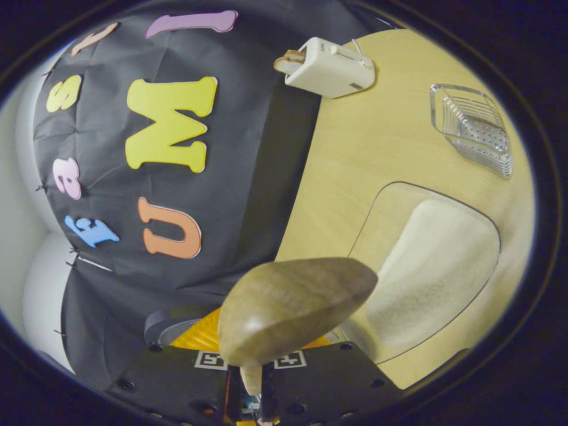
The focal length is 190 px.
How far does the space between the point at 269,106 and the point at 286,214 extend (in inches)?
18.91

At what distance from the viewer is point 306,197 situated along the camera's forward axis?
2.185ft

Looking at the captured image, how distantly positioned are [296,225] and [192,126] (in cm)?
52.5

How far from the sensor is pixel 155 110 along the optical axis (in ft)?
1.406

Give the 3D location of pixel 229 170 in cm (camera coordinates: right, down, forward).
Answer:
(-17.9, -16.7, 63.0)

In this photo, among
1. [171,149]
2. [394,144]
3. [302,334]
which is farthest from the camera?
[171,149]

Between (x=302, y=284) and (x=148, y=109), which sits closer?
(x=302, y=284)

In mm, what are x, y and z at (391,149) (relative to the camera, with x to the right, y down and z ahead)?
(225, -147, 335)

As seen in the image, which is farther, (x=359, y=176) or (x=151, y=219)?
(x=151, y=219)

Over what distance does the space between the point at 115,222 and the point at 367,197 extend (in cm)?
101.4

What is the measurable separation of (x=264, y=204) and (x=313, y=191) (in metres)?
0.214

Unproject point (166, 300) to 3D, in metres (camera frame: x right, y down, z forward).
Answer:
(-0.655, 0.565, 0.858)

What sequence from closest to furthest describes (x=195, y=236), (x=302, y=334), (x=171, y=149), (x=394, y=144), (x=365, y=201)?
1. (x=302, y=334)
2. (x=394, y=144)
3. (x=365, y=201)
4. (x=171, y=149)
5. (x=195, y=236)

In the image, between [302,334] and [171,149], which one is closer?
[302,334]

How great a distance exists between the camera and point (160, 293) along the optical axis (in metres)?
0.861

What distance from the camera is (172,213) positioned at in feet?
2.275

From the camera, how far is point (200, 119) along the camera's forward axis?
0.499 metres

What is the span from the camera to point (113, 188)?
568mm

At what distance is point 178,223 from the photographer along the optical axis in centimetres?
72.4

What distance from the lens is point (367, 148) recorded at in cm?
40.5

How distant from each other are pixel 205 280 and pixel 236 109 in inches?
37.13

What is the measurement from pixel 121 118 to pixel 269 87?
0.491m

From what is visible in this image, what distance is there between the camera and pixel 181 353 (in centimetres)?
5.2
